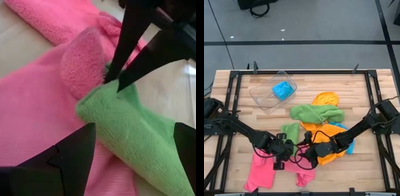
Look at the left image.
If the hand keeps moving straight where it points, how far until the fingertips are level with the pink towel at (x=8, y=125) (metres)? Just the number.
0.020
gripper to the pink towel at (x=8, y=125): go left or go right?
left
